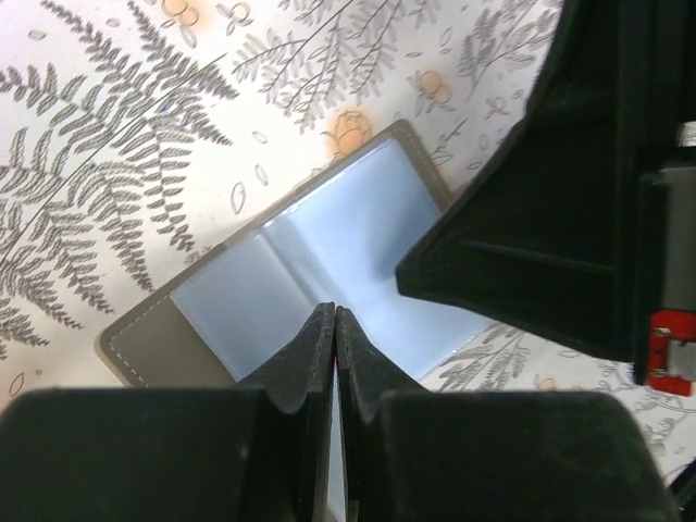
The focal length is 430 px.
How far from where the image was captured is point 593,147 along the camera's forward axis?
97 millimetres

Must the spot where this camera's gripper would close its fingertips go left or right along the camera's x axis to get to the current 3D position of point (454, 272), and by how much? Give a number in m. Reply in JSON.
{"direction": "right", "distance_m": 0.040}

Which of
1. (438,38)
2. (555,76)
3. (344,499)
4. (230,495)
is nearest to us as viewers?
(230,495)

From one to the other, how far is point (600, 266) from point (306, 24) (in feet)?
0.478

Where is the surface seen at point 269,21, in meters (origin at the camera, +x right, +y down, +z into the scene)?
(-0.029, -0.098, 0.171)

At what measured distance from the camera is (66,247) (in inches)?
6.27

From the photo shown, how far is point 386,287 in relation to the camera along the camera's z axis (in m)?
0.187

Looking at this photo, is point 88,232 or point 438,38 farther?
point 438,38

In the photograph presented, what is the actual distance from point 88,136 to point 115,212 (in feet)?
0.096

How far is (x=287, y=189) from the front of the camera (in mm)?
179

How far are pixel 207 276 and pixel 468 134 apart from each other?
5.28 inches

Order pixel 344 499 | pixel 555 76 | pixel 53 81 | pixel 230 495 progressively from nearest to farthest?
pixel 230 495
pixel 344 499
pixel 555 76
pixel 53 81

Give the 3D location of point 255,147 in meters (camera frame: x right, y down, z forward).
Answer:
(-0.035, -0.048, 0.174)

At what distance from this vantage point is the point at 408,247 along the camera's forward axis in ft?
0.616

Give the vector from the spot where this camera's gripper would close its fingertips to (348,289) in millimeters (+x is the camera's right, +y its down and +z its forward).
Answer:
(5, -7, 33)

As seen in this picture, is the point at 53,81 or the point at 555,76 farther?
the point at 53,81

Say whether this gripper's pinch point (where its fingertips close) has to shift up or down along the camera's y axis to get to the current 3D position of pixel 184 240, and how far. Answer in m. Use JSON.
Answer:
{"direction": "up", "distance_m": 0.028}

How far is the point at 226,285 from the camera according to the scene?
0.174m

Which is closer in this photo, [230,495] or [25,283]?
[230,495]

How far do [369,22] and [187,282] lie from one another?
0.134 m

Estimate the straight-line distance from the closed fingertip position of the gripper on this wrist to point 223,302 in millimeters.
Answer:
52

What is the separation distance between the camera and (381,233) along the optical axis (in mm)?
185

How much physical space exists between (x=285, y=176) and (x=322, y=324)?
81 mm

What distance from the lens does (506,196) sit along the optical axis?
119 mm

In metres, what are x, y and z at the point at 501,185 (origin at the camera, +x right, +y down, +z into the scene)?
(0.045, -0.022, 0.118)

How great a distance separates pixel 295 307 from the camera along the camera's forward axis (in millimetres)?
178

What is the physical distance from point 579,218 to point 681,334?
0.034m
